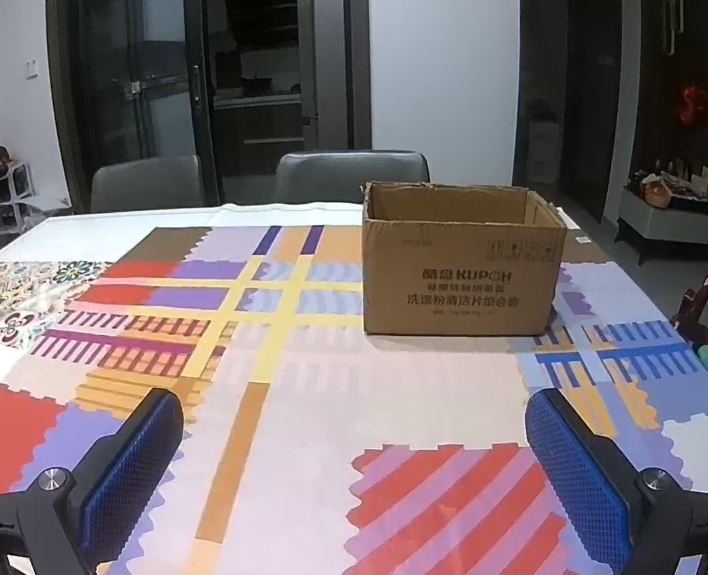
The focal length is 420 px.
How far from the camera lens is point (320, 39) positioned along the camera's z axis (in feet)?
5.112

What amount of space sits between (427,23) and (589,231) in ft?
6.425

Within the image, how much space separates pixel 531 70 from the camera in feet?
10.572

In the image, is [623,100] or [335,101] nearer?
[335,101]

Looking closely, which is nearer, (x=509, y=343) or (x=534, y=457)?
(x=534, y=457)

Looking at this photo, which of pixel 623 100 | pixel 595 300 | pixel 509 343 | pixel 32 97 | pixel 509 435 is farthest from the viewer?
pixel 623 100

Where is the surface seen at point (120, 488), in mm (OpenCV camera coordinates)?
(-50, 44, 72)

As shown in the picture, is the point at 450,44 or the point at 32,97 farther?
the point at 32,97

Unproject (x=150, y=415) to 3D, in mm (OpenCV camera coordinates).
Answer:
(-51, 32, 92)

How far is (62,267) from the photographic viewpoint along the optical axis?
71.9 centimetres

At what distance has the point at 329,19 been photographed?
146.9 cm

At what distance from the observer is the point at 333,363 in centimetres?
47.0

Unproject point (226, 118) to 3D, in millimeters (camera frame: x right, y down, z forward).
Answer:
(-1150, -1516, 3402)

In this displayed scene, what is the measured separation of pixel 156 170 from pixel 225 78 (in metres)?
3.093

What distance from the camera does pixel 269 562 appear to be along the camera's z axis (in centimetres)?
26.3

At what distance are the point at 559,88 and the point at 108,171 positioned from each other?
369.5 cm

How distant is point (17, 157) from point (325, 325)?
7.433 ft

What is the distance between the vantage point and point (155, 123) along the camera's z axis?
1703 mm

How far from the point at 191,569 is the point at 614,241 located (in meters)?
2.935

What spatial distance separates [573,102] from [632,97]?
103.6 centimetres

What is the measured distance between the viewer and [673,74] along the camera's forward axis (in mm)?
1796

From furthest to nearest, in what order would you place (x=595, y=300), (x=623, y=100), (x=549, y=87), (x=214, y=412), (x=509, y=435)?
(x=549, y=87) > (x=623, y=100) > (x=595, y=300) > (x=214, y=412) > (x=509, y=435)

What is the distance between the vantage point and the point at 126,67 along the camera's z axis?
61.14 inches
